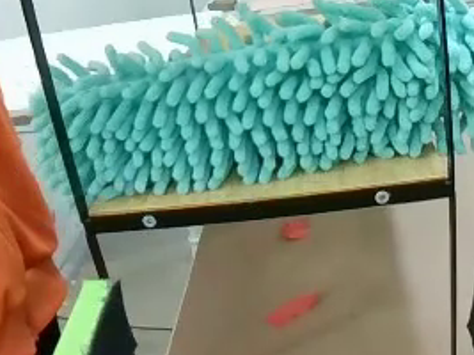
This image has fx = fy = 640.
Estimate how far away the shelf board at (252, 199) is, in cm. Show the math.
True size ≈ 19.4 cm
Edge pixels: (92, 221), (445, 173)
Size in pixels = √((445 − 92)² + (221 − 173)²) = 356 px
Depth = focal length × true size / size in pixels = 640 × 19.4 / 356 = 34.9 cm
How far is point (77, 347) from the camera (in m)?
0.114
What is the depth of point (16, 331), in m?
0.590
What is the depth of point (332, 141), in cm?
34.5
